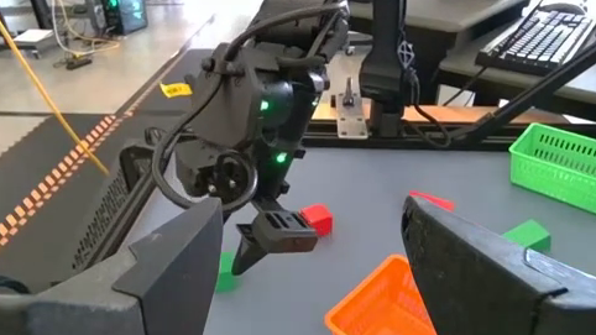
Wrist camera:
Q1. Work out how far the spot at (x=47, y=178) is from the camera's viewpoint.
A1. 2.017 metres

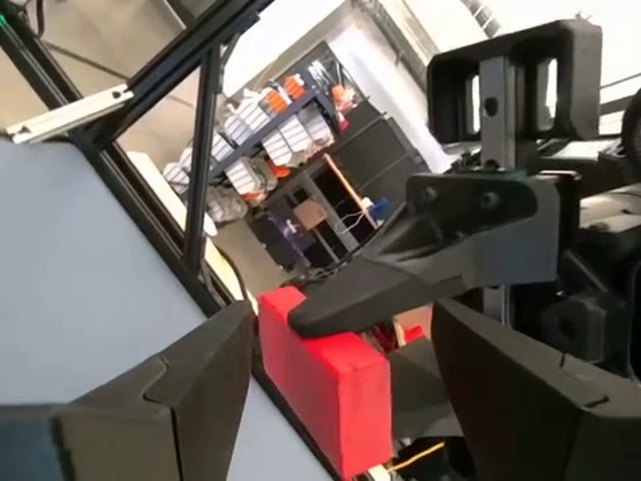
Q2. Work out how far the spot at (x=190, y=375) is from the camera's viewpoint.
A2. 0.065 metres

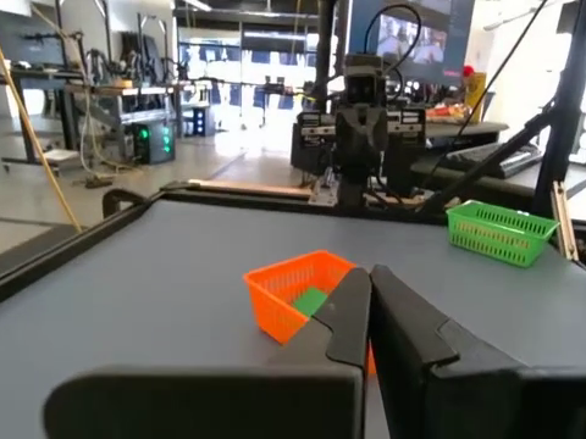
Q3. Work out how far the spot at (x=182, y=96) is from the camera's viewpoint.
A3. 4.973 metres

